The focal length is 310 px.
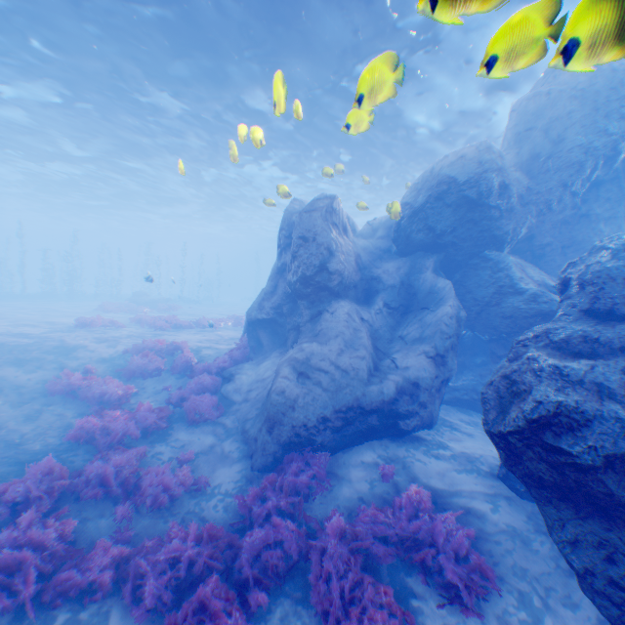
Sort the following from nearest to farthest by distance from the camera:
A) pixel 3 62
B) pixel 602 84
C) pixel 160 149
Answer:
pixel 602 84 → pixel 3 62 → pixel 160 149

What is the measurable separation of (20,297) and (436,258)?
4489cm

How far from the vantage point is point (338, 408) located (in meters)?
8.28

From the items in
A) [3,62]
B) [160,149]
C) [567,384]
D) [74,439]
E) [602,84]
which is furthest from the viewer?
[160,149]

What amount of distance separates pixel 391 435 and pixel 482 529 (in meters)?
2.92

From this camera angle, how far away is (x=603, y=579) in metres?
4.14

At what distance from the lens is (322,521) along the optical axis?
677 cm

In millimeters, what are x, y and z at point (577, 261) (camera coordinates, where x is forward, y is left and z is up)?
(7422, -6297, 1218)

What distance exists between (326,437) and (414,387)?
9.45 feet

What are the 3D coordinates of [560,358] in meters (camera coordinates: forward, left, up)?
(5.35, -4.24, -0.79)

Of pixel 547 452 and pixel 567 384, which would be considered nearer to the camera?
pixel 547 452

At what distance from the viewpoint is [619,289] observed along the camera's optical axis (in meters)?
6.12

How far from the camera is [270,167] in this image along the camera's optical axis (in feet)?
83.7

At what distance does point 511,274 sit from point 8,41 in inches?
866

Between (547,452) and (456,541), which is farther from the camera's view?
(456,541)

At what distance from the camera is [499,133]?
1806 centimetres

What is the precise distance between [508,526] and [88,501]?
29.2 feet

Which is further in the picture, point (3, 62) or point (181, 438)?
point (3, 62)

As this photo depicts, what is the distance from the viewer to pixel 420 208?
10.8m

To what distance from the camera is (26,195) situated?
40.4m

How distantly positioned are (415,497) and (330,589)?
2444mm

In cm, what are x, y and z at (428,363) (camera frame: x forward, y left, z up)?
(905, -335, -149)

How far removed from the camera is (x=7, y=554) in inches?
197
